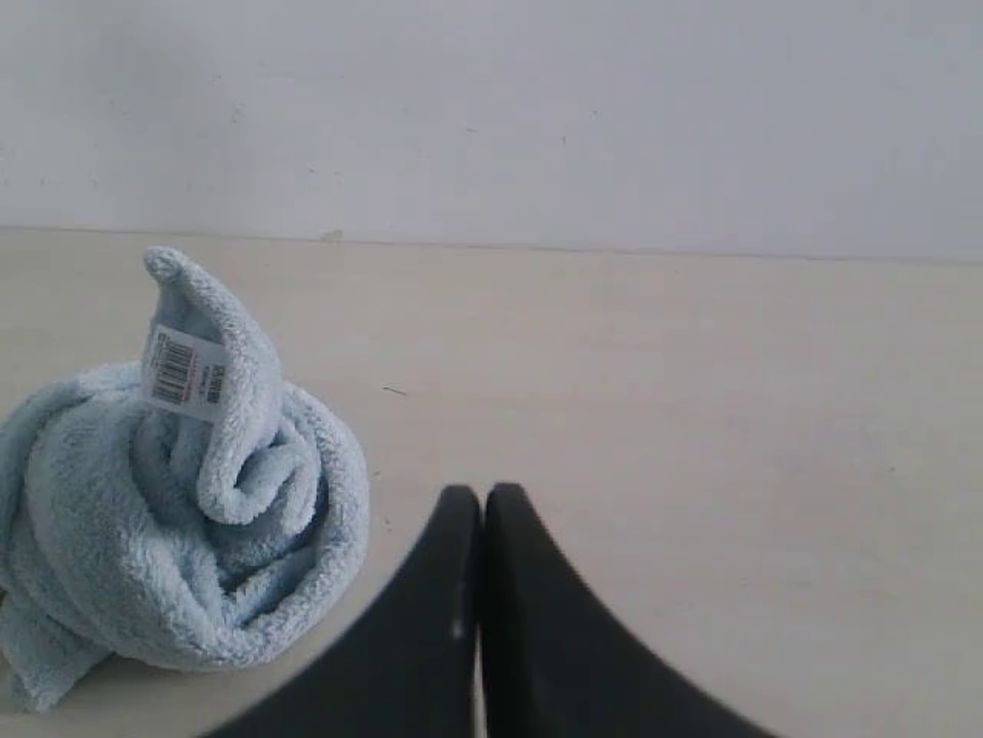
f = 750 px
Moving straight along its axis, the tool tip reaches the level of the towel @ 186,492 after 13.6 cm.
The small white tag @ 186,365 lies at roughly 24.4 cm from the camera.
The off-center distance of the small white tag @ 186,365 from the gripper centerline is 9.5 cm left.
Relative to my fingers, the towel @ 186,492 is on my left.
